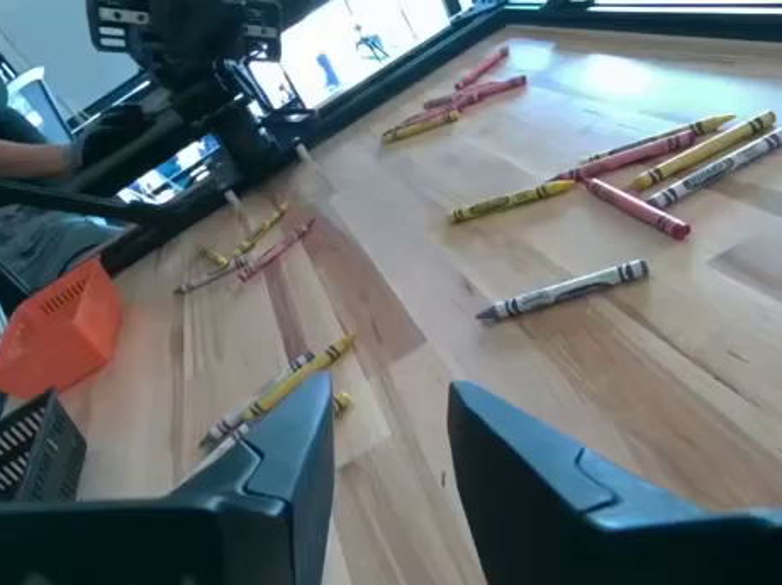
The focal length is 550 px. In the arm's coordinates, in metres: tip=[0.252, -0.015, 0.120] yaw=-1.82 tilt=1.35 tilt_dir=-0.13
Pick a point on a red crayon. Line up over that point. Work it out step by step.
Red crayon: pixel (604, 192)
Going straight down, the gripper lands: below the picture
Offset right in the picture: about 0.100 m
Offset up in the picture: about 0.243 m
Picture right, in the arm's axes = (cos(yaw), sin(yaw)) = (cos(-1.82), sin(-1.82)) = (-0.247, -0.969)
Picture up, in the arm's axes = (-sin(yaw), cos(yaw)) = (0.969, -0.247)
Move = offset right * picture right + offset up * picture up = 0.100 * (-0.247, -0.969) + 0.243 * (0.969, -0.247) = (0.211, -0.157) m
Target = tip + move = (0.252, -0.015) + (0.211, -0.157) = (0.463, -0.172) m
Distance to move = sqrt(0.211^2 + (-0.157)^2) = 0.263 m
Lined up already (within 0.02 m)? 0.263 >= 0.02, so no
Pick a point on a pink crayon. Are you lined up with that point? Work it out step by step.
Pink crayon: pixel (679, 141)
Going straight down, the gripper lands: below the picture
Offset right in the picture: about 0.155 m
Offset up in the picture: about 0.263 m
Picture right, in the arm's axes = (cos(yaw), sin(yaw)) = (cos(-1.82), sin(-1.82)) = (-0.247, -0.969)
Picture up, in the arm's axes = (-sin(yaw), cos(yaw)) = (0.969, -0.247)
Move = offset right * picture right + offset up * picture up = 0.155 * (-0.247, -0.969) + 0.263 * (0.969, -0.247) = (0.217, -0.215) m
Target = tip + move = (0.252, -0.015) + (0.217, -0.215) = (0.469, -0.230) m
Distance to move = sqrt(0.217^2 + (-0.215)^2) = 0.305 m
Lined up (within 0.02 m)? 0.305 >= 0.02, so no
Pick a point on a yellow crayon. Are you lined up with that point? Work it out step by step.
Yellow crayon: pixel (759, 124)
Going straight down, the gripper lands: below the picture
Offset right in the picture: about 0.191 m
Offset up in the picture: about 0.245 m
Picture right, in the arm's axes = (cos(yaw), sin(yaw)) = (cos(-1.82), sin(-1.82)) = (-0.247, -0.969)
Picture up, in the arm's axes = (-sin(yaw), cos(yaw)) = (0.969, -0.247)
Move = offset right * picture right + offset up * picture up = 0.191 * (-0.247, -0.969) + 0.245 * (0.969, -0.247) = (0.190, -0.246) m
Target = tip + move = (0.252, -0.015) + (0.190, -0.246) = (0.442, -0.261) m
Distance to move = sqrt(0.190^2 + (-0.246)^2) = 0.311 m
Lined up (within 0.02 m)? 0.311 >= 0.02, so no
